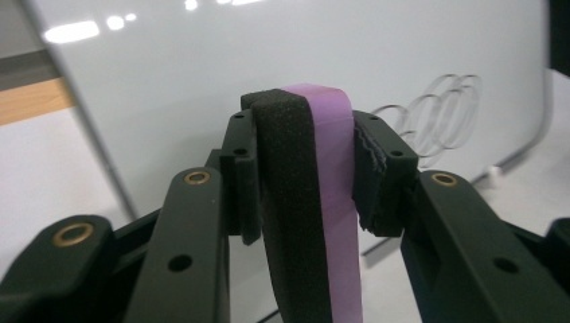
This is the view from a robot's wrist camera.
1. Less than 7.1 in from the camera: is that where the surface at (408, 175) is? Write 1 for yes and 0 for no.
1
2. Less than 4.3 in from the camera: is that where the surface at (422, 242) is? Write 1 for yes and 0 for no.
1
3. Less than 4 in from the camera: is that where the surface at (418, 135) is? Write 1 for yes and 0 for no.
0
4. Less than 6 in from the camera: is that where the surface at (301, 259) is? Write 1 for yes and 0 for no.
1
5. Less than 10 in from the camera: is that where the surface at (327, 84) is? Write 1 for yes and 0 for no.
1
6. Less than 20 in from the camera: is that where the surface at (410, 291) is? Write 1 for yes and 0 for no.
1
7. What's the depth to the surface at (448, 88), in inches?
9.3 in
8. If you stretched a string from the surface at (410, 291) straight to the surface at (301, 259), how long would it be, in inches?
6.7 in
